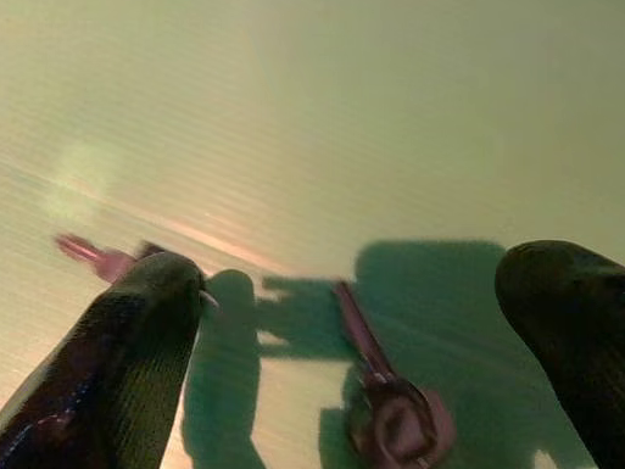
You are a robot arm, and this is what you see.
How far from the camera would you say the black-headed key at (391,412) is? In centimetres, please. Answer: approximately 12.3cm
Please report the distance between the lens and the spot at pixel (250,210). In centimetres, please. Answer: approximately 14.2cm
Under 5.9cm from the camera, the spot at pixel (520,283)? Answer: no
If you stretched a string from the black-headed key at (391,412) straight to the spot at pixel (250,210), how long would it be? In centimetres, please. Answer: approximately 6.7cm
